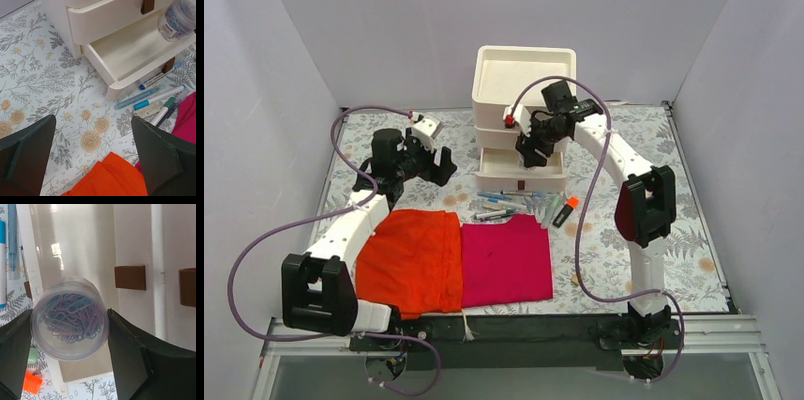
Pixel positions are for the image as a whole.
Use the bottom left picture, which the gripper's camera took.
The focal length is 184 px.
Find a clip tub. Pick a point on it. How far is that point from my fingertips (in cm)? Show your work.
Where the fingertips would meet: pixel (70, 313), depth ~ 14.9 cm
Clip tub: pixel (69, 332), depth ~ 13.8 cm
Ahead = object depth - fingertip depth = 13.8 - 14.9 = -1.1 cm
Right of the fingertips ~ 0.0 cm
Down from the fingertips ~ 1.3 cm
Total distance = sqrt(ahead**2 + right**2 + down**2) = sqrt((-1.1)**2 + 0.0**2 + 1.3**2) = 1.7 cm
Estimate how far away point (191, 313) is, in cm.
10.9
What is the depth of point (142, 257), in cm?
14.7
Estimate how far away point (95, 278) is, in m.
0.284
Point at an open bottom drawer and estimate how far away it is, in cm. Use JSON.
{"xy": [76, 236], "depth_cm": 27.2}
